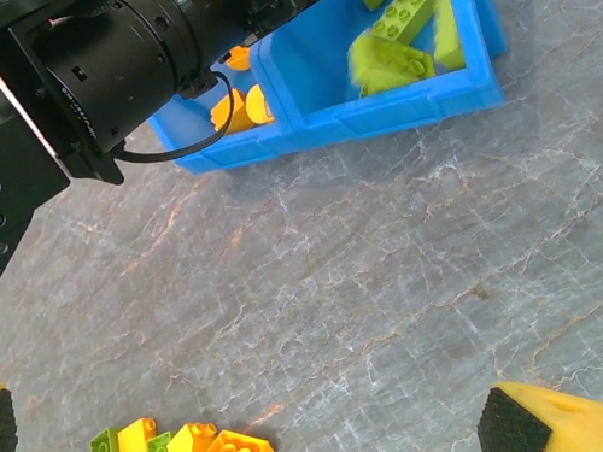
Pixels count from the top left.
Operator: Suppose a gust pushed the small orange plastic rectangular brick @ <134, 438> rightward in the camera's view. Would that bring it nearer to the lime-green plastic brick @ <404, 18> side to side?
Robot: yes
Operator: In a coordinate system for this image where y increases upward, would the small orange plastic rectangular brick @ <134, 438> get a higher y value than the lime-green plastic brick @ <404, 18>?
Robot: no
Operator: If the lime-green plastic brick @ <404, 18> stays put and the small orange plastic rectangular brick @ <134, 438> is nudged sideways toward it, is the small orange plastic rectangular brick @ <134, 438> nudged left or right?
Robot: right
